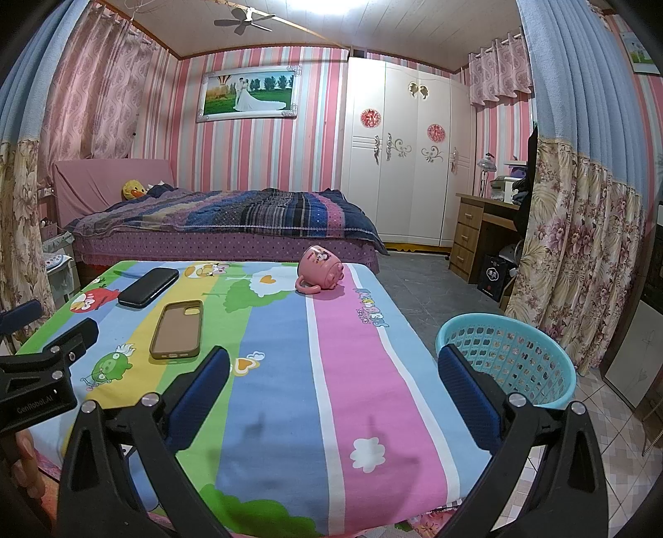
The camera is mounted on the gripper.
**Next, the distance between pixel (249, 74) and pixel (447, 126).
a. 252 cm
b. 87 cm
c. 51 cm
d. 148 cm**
a

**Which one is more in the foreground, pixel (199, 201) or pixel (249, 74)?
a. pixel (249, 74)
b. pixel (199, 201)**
b

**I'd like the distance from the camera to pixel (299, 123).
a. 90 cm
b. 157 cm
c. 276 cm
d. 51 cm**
c

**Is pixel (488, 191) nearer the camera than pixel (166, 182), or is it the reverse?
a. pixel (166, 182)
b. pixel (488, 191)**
b

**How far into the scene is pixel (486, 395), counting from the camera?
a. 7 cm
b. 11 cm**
a

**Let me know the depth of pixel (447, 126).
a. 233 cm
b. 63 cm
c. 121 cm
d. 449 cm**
a

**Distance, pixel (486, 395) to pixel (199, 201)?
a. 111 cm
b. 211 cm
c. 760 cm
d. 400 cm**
b

